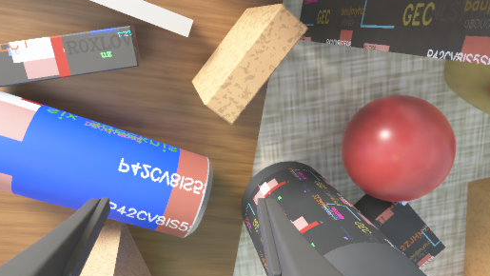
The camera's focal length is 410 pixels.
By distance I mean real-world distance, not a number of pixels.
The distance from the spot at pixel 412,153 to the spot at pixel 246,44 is 116 mm.
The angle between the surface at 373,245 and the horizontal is 90 deg.
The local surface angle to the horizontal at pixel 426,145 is 22 deg.
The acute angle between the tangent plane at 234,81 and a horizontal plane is 0 deg.
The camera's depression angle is 71 deg.
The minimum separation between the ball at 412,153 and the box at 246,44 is 75 mm.
